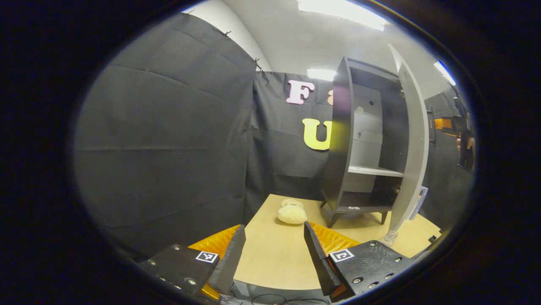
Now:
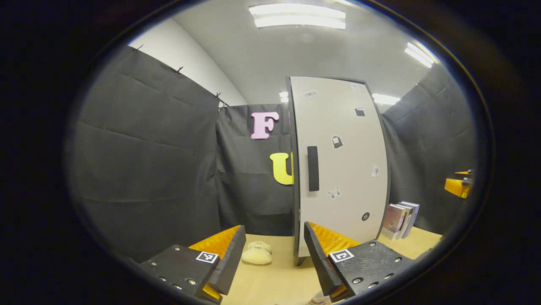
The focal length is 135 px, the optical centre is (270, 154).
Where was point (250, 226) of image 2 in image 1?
[274, 187]
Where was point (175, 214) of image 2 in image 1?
[206, 165]
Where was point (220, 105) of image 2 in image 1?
[257, 69]
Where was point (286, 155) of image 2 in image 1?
[318, 122]
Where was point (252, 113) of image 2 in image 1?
[290, 80]
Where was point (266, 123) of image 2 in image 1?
[302, 91]
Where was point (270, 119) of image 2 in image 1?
[306, 88]
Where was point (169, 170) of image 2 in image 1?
[208, 118]
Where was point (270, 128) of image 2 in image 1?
[305, 96]
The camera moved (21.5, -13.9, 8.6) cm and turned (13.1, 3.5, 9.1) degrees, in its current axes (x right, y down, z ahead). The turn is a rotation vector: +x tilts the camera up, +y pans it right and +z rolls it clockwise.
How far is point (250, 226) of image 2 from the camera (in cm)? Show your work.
Match in image 1: (274, 187)
Lens distortion: too large to triangulate
Depth ≈ 107.5 cm
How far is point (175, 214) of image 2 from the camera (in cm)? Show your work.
Match in image 1: (206, 165)
Lens distortion: too large to triangulate
Depth ≈ 68.5 cm
